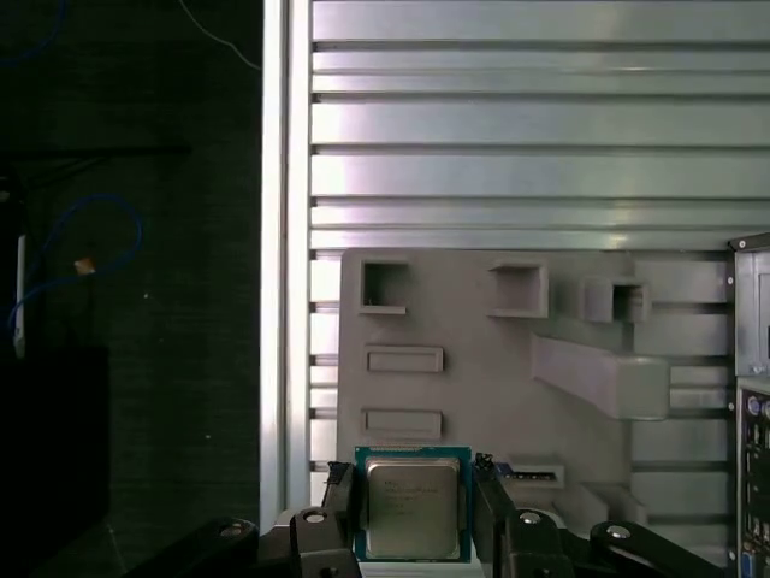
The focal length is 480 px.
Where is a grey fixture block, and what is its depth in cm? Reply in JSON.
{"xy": [627, 385], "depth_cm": 21.1}
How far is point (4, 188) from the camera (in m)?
1.07
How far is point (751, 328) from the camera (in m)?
0.34
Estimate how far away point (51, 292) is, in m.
1.21
